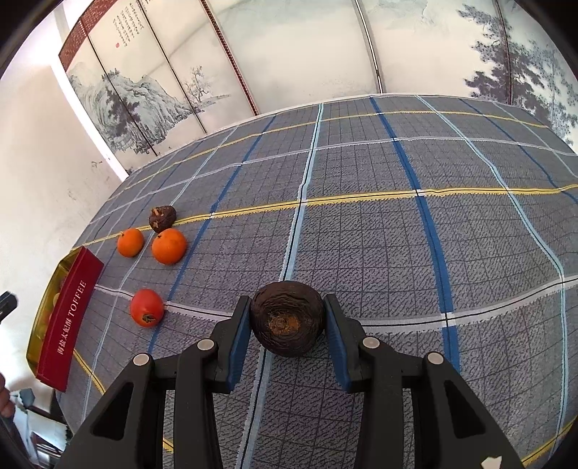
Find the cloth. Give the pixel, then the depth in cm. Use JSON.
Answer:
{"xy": [397, 217], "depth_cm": 15.1}

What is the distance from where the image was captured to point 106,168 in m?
1.352

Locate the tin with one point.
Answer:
(70,321)

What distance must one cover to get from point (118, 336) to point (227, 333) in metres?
0.179

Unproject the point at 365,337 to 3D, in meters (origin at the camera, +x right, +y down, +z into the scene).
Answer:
(0.030, 0.036, 0.077)

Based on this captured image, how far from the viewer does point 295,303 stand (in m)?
0.103

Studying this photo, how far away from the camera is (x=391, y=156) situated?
0.201 meters

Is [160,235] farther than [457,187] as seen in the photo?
Yes

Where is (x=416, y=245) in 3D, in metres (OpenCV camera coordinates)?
(0.086, 0.001, 0.130)

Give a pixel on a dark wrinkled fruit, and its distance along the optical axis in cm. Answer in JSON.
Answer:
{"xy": [287, 321], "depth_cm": 10.0}

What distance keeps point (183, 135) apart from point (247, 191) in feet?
4.070

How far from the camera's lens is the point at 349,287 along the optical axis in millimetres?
130

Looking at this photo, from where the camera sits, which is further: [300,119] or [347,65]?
[347,65]

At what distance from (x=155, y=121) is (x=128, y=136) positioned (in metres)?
0.338

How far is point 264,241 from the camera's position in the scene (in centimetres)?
17.9

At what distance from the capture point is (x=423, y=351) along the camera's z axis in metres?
0.090

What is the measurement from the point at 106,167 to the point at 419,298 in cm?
216.9

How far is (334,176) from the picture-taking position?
208mm

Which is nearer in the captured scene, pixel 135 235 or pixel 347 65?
pixel 135 235

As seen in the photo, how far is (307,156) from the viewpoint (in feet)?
0.827
